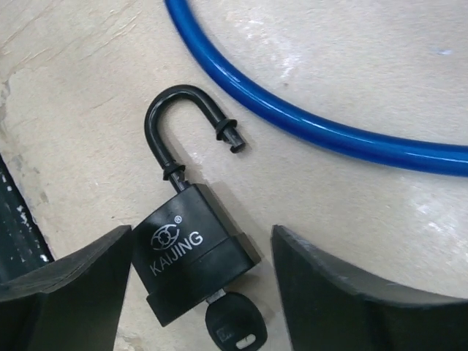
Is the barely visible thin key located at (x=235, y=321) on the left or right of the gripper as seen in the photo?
right
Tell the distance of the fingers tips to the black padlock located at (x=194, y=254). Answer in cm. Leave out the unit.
0.9
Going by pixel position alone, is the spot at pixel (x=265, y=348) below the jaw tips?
yes
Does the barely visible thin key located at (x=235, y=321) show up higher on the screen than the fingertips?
no
